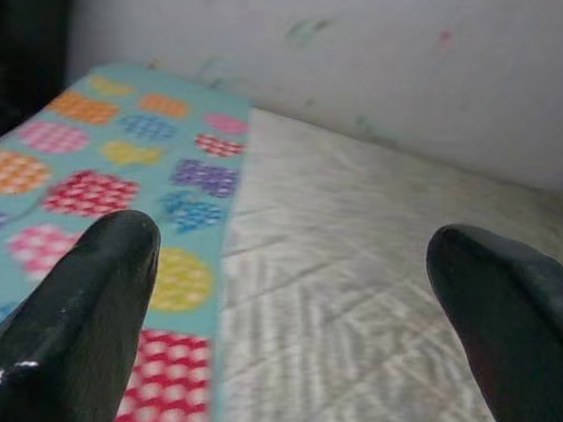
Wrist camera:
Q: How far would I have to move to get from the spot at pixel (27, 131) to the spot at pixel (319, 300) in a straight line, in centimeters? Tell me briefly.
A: Looks like 66.9 centimetres.
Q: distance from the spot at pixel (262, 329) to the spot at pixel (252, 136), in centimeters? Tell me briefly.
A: Around 72.0 centimetres, point to point.
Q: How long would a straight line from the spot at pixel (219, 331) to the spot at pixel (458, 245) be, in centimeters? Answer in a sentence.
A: They're about 54.3 centimetres apart.
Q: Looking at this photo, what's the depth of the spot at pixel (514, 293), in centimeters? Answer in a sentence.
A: That's 7.5 centimetres.
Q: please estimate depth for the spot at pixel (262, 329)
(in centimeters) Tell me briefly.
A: About 63.3 centimetres from the camera.
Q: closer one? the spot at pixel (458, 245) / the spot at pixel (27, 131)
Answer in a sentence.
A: I'd say the spot at pixel (458, 245).
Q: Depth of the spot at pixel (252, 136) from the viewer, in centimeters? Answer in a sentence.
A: It's about 124.1 centimetres away.
